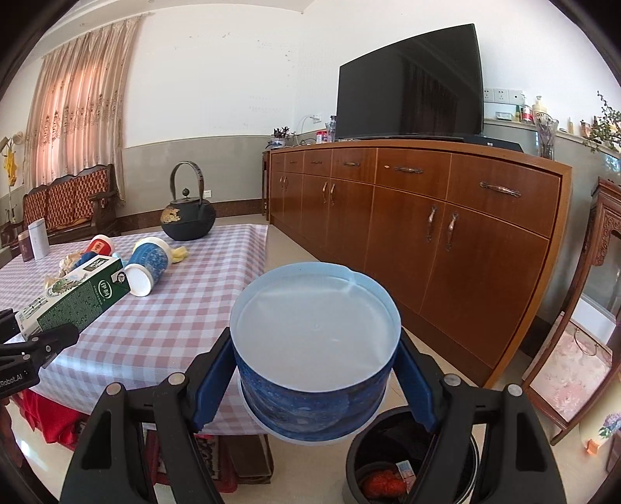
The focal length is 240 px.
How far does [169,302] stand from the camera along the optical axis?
0.280 metres

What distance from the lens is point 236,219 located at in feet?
8.477

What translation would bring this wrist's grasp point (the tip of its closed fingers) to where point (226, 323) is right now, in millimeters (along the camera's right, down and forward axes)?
(-98, 27, 121)

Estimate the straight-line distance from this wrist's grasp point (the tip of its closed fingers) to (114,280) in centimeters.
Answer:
18.4

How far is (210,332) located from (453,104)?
3.943 feet

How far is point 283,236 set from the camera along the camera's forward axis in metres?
2.043

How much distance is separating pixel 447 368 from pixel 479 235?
1.605 feet

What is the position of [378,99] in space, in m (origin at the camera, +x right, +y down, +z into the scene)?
(0.395, -1.019, 1.140)

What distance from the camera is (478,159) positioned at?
537 mm

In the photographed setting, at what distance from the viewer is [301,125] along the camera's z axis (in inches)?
92.23

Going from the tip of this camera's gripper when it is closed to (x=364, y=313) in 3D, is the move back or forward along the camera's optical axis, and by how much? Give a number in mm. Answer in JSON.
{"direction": "back", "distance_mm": 37}

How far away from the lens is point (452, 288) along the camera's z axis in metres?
0.714

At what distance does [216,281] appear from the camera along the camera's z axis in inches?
13.33

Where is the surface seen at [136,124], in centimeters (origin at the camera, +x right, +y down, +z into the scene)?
(-197.2, -159.8, 174.1)

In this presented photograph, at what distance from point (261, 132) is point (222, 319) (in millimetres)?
2795

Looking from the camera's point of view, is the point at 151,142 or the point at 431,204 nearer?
the point at 431,204

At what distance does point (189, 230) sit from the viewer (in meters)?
0.491

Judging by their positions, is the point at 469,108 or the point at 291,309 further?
the point at 469,108

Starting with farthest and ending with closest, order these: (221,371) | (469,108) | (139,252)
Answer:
(469,108)
(139,252)
(221,371)

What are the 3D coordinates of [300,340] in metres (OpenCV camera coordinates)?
(-0.004, 0.026, 0.082)

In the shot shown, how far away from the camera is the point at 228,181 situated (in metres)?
2.518

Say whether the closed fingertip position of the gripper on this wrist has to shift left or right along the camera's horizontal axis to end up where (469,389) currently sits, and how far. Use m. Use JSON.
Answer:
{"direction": "right", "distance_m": 0.051}

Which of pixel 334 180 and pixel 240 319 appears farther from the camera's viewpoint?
pixel 334 180

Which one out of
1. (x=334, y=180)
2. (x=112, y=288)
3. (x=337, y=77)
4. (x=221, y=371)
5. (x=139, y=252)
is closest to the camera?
(x=221, y=371)

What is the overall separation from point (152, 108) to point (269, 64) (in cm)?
148.0

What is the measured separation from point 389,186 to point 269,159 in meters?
1.687

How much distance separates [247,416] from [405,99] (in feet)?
4.642
